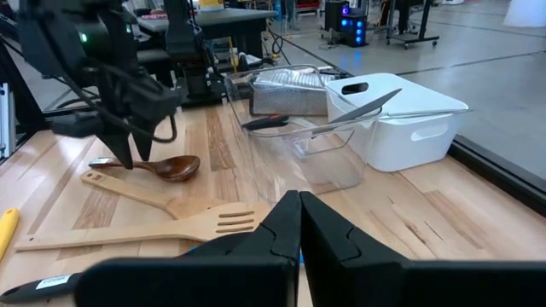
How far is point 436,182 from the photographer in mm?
373

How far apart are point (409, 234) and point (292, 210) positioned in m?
0.271

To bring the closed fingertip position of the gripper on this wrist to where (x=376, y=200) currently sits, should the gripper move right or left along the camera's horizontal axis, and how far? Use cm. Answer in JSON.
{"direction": "right", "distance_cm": 12.1}

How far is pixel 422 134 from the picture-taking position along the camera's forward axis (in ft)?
1.215

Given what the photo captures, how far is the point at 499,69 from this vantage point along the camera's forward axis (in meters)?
3.410

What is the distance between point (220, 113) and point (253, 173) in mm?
252

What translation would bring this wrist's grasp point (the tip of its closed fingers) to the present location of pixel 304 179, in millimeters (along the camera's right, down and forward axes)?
(34, 17, 281)

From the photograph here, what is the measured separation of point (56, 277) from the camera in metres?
0.266

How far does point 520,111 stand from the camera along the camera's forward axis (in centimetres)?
246.5

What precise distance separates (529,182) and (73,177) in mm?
643

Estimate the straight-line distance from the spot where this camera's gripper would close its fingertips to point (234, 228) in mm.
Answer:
213

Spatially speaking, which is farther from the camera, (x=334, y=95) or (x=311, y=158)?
(x=334, y=95)

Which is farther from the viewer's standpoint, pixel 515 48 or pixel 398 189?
pixel 515 48

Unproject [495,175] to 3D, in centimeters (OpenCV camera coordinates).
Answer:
(29.0, 2.7, 35.9)

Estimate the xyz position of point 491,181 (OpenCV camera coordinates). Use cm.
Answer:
(28.9, 3.5, 36.3)

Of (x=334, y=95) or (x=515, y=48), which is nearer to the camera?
(x=334, y=95)

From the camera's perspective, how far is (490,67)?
11.348 feet

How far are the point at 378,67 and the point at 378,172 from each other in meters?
3.673

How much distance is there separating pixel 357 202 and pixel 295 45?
16.256ft

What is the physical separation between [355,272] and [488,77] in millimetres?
4136

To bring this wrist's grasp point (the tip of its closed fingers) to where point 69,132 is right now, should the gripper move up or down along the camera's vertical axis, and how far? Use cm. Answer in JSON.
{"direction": "up", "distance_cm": 4.4}

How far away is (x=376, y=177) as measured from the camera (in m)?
0.391

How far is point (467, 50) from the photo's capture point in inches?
161.14

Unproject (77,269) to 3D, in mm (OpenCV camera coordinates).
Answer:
(-209, 122, 292)

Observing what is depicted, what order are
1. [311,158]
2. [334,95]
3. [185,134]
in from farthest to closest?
[185,134], [334,95], [311,158]

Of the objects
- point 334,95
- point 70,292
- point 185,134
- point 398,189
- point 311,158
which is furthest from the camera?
point 185,134

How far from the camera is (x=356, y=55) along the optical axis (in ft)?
13.844
